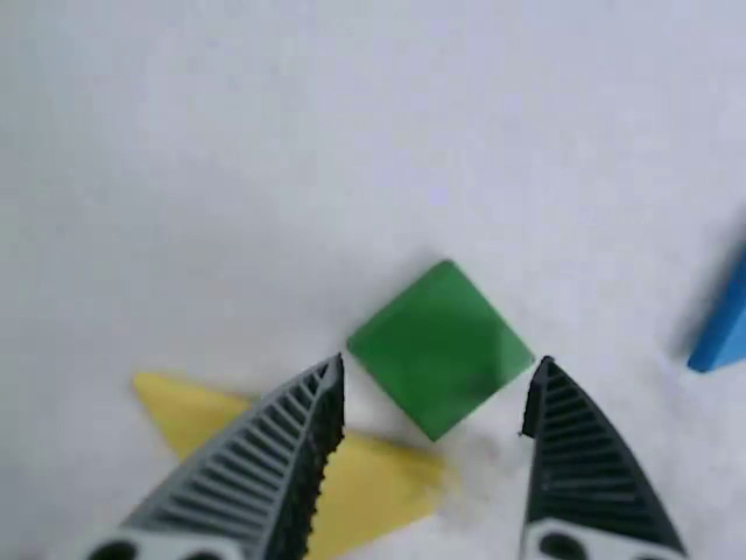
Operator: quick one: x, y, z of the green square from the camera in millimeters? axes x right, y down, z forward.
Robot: [20, 19, 134]
